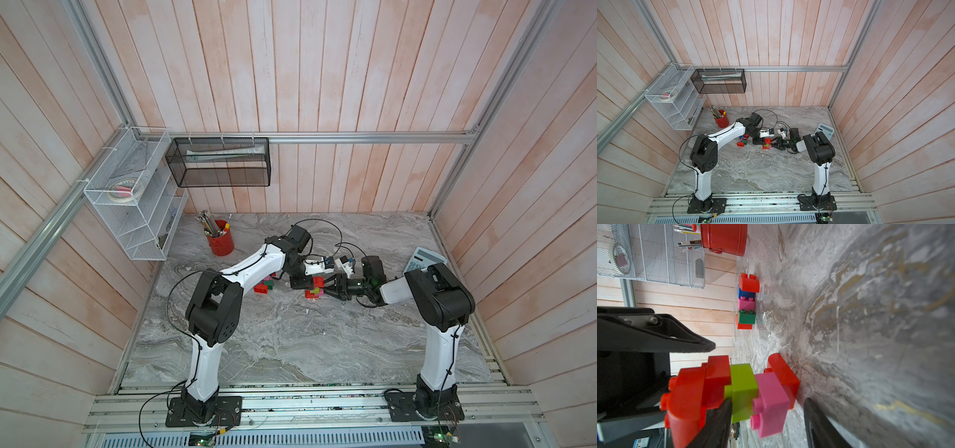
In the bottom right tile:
Question: What's the z-distance of the lime brick near column 744, row 389 from the camera, in centimeters?
Answer: The lime brick near column 744, row 389 sits about 9.1 cm away.

Question: Tell me the end-effector-frame translation to the pink brick near column 770, row 402. (in centimeters)
Answer: The fingertips need to go 0.1 cm right, 1.0 cm up and 0.4 cm back.

Question: Tell me whether the rounded red brick near column 684, row 398 is above or below the gripper axis in the wrist view, and how far. (in centimeters)
Answer: 1.4 cm up in the wrist view.

Question: Please give the horizontal and the vertical move that line up the jaws with the lime brick near column 744, row 389. (in centimeters)
Answer: Move 1.9 cm left and 1.4 cm up.

Question: Which direction and how far sideways to align the fingertips with the rounded red brick near column 684, row 398, in centimeters?
Answer: Something like 5.7 cm left.

